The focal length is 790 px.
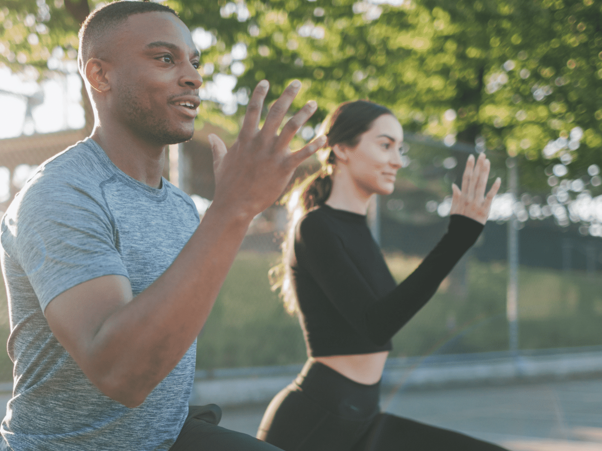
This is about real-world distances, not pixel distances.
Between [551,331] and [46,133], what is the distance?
33.9 feet

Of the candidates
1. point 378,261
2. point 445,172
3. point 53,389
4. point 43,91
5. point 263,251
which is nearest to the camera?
point 53,389

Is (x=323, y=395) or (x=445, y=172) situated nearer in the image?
(x=323, y=395)

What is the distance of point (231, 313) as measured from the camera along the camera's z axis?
10.4m

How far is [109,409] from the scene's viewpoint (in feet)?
5.34

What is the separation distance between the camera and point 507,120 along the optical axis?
18841 millimetres

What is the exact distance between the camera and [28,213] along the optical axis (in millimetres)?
1487

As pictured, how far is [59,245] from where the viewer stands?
142cm

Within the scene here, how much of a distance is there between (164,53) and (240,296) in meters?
8.85

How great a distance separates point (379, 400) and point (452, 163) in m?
9.71

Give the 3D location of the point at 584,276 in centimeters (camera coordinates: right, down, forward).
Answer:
(515, 95, 1531)

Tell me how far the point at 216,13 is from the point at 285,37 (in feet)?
8.86

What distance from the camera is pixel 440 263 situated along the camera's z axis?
107 inches

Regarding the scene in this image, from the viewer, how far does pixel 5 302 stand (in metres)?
8.26

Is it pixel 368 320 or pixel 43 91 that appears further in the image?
pixel 43 91

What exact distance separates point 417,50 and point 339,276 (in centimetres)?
1413

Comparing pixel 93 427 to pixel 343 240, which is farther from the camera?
pixel 343 240

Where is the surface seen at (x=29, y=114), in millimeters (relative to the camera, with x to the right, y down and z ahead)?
(-2720, -1118, 7748)

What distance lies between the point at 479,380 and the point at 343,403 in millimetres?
10085

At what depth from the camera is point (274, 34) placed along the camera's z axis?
12000mm

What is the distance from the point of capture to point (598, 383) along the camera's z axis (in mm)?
13883

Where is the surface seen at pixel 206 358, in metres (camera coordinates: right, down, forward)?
(-1.18, 1.66, 9.85)

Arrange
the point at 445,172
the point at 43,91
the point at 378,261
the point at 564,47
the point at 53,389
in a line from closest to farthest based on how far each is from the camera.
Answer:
the point at 53,389 → the point at 378,261 → the point at 43,91 → the point at 445,172 → the point at 564,47
